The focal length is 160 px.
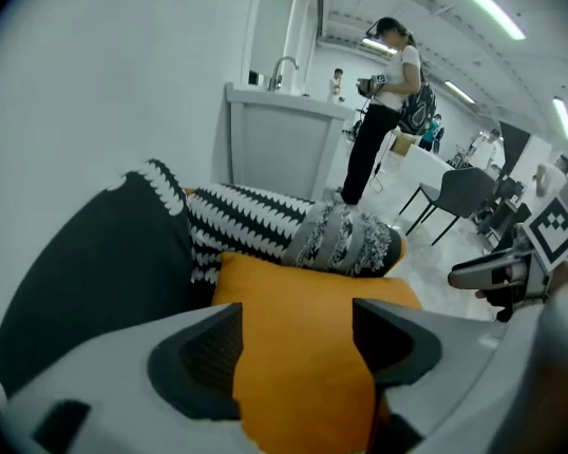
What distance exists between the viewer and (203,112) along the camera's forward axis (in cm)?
42.9

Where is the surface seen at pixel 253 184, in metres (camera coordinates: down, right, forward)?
(-0.220, -0.155, 0.798)

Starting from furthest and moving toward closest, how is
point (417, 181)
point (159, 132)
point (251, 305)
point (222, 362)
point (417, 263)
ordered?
point (417, 181) → point (417, 263) → point (159, 132) → point (251, 305) → point (222, 362)

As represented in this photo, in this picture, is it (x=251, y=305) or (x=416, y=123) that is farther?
(x=416, y=123)

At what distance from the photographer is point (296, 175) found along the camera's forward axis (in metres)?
0.730

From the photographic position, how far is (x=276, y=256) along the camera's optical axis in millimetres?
359

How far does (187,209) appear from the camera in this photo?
351mm

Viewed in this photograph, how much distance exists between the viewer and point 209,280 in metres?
0.403

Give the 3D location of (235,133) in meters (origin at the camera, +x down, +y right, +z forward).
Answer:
(-0.401, -0.210, 0.616)

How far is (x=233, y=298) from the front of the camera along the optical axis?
0.231m

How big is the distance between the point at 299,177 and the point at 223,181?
0.364 meters

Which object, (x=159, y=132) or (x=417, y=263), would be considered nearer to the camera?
(x=159, y=132)

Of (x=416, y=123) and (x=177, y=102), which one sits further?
(x=416, y=123)

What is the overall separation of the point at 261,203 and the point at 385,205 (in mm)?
1665

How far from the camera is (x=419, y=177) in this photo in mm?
2198

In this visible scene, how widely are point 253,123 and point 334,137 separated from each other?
1.096ft

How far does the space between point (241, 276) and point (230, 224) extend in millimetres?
130

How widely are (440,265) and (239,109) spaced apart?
5.805 ft

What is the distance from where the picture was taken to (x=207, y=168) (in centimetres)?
56.6

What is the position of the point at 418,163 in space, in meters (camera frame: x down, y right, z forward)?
(-1.173, 2.433, 2.222)

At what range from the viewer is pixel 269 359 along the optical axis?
16.4cm

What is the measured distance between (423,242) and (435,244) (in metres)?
0.177

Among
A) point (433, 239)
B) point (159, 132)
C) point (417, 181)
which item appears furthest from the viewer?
point (417, 181)
